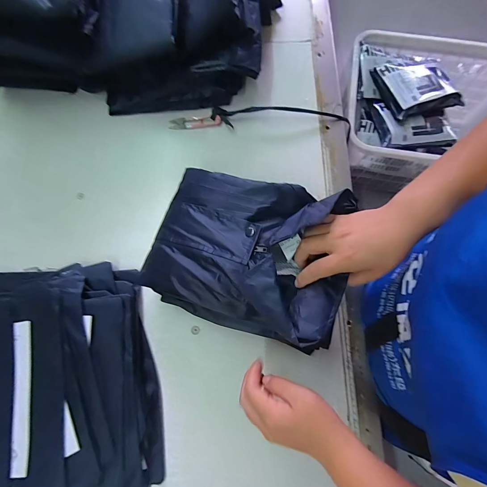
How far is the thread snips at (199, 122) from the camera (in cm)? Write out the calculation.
Edge pixels: (169, 124), (222, 121)
Actual size ≈ 10.5 cm
Apparent size = sqrt((222 - 169)^2 + (124 - 121)^2) = 53 px
Focal length ≈ 270 px
Depth = focal length * actual size / apparent size = 270 * 10.5 / 53 = 53.5 cm
